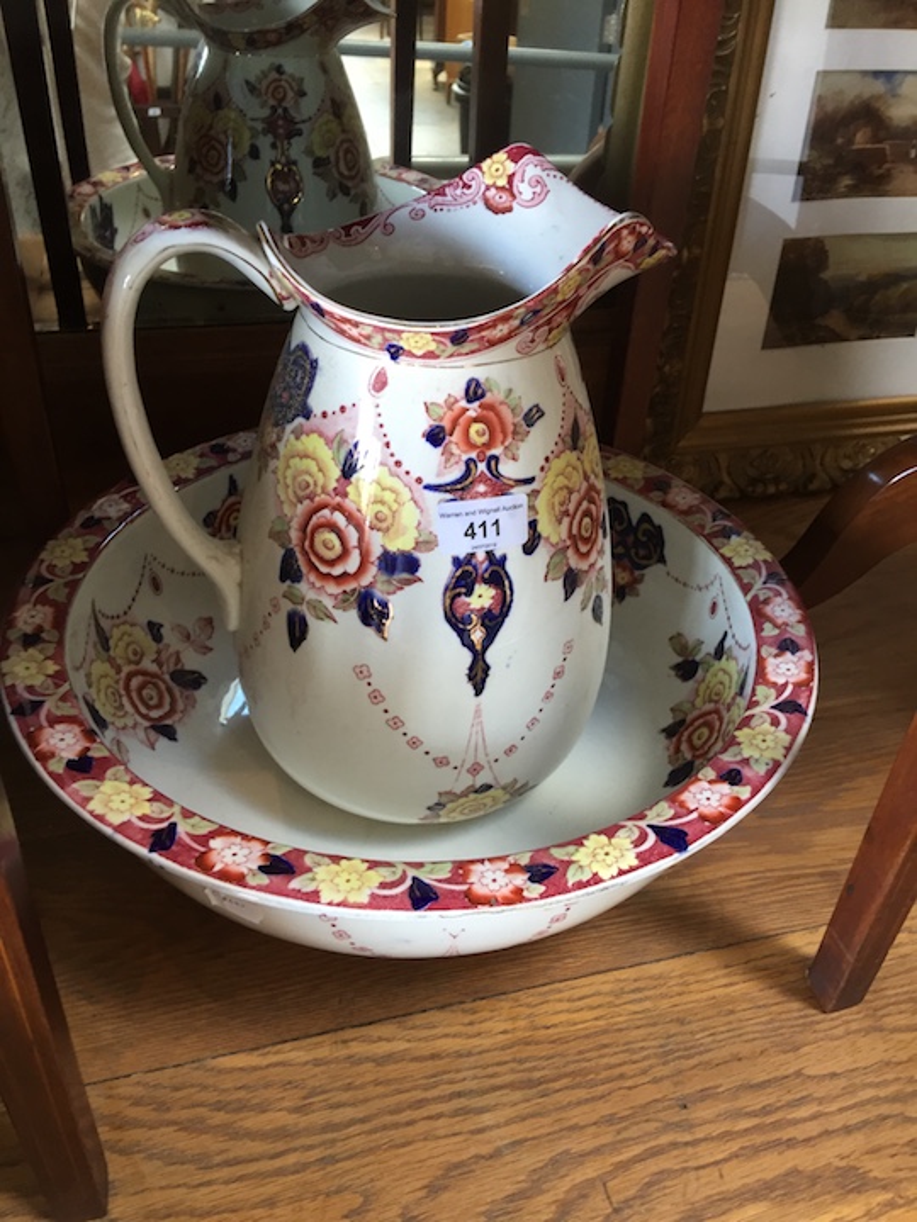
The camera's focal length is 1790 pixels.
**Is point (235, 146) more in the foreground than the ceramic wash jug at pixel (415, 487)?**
no

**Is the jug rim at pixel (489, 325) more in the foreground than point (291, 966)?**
yes

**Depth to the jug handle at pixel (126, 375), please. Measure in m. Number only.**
0.778

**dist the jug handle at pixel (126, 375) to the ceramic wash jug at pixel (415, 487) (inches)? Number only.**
5.4

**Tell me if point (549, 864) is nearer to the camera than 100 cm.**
yes

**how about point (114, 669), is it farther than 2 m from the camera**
no

